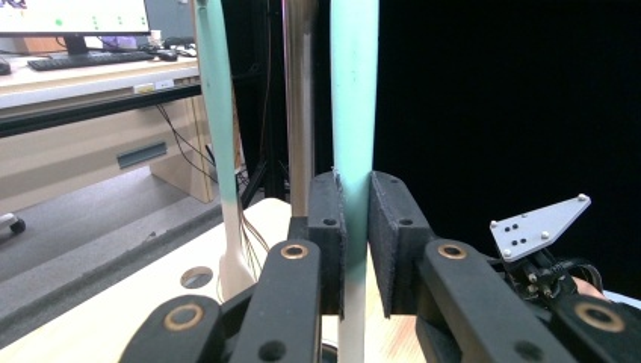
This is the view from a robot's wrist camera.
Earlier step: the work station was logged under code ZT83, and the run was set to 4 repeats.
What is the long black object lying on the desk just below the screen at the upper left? It is a computer keyboard.
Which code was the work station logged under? The work station was logged under code ZT83.
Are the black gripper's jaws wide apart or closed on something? The jaws are closed on an upright mint-green and white piece.
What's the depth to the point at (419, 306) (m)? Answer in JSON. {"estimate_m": 0.078}
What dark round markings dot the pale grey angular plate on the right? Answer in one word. Holes
